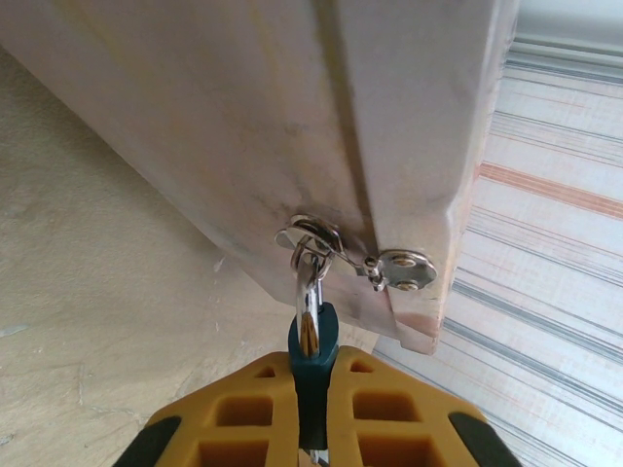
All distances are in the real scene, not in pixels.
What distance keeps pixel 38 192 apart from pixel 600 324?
76.4cm

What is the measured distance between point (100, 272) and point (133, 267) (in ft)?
0.047

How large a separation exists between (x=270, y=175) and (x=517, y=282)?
711 mm

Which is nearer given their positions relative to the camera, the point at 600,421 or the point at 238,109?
the point at 238,109

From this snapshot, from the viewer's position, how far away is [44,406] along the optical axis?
0.474 ft

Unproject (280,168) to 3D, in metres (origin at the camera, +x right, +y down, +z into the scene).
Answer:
(-0.005, -0.012, 0.072)

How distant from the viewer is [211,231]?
12.7 cm

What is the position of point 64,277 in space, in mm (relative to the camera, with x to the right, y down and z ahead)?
(-85, 16, 132)

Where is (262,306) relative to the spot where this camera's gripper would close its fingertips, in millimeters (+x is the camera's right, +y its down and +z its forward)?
(-32, 18, 170)

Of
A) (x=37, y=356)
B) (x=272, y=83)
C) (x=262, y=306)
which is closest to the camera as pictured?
(x=272, y=83)

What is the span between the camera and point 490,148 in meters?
0.730

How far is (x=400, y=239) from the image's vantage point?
76mm

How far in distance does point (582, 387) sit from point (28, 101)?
77.6cm

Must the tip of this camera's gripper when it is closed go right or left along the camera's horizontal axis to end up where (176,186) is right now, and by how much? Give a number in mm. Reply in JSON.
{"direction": "left", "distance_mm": 37}

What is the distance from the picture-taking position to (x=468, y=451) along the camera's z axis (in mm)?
53

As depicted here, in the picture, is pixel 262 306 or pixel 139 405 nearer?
pixel 139 405

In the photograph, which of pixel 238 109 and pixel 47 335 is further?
pixel 47 335

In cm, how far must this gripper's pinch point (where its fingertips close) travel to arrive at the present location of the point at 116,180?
9.6

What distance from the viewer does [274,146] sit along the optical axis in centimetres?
6.7

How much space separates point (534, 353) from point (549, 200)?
0.269 meters

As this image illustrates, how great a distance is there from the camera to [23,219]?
4.47 inches

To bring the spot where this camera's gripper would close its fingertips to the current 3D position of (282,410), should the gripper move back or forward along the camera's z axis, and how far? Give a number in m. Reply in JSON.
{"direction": "back", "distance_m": 0.028}

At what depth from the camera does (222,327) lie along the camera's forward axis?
0.231 meters

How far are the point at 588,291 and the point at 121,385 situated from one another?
715mm

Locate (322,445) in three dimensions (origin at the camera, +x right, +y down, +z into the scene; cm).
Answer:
(0.3, 4.4, 7.7)

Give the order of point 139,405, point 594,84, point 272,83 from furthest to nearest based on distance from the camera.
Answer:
point 594,84
point 139,405
point 272,83

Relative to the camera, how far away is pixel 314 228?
82mm
